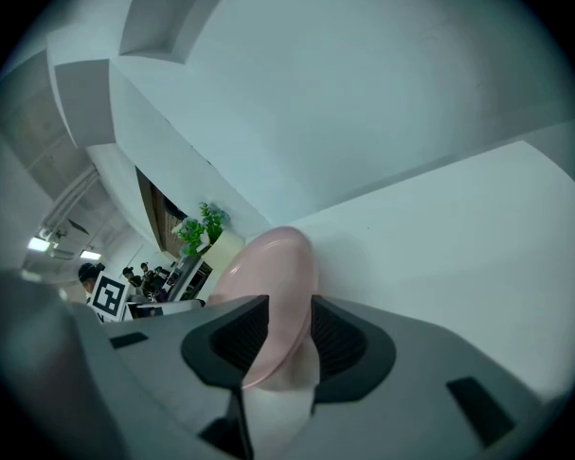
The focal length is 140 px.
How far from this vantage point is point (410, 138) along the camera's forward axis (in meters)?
0.150

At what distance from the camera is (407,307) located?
0.286 feet

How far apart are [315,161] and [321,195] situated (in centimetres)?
6.7

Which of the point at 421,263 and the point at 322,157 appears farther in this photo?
the point at 322,157

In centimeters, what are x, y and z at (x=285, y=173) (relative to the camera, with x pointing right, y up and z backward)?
(-0.4, 10.2, -24.9)

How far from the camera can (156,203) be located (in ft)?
3.759

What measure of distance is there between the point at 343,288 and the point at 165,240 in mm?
3381

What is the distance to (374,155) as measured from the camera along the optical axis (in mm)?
190

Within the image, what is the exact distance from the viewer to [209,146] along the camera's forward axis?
0.242m

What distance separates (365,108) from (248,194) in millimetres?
265

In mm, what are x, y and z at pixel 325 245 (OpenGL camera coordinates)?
(54, -22, -201)

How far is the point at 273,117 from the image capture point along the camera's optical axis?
0.186 m

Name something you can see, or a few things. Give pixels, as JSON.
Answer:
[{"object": "pink plate", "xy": [272, 263]}]

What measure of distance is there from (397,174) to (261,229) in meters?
0.328

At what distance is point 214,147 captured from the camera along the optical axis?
24.2 cm

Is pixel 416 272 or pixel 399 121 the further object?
pixel 399 121

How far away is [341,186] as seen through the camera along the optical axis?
0.243m

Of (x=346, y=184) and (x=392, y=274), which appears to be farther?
(x=346, y=184)
